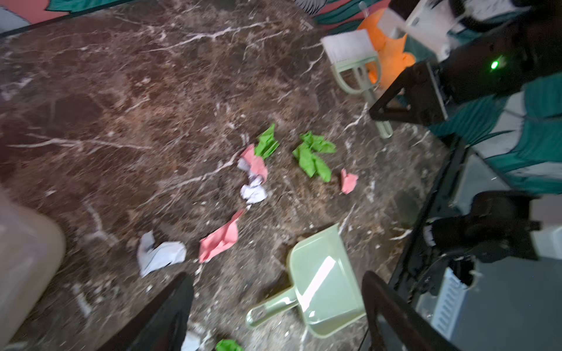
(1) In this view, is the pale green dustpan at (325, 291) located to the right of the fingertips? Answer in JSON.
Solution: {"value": true}
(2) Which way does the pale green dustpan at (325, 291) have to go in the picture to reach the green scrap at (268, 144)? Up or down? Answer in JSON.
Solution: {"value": "up"}
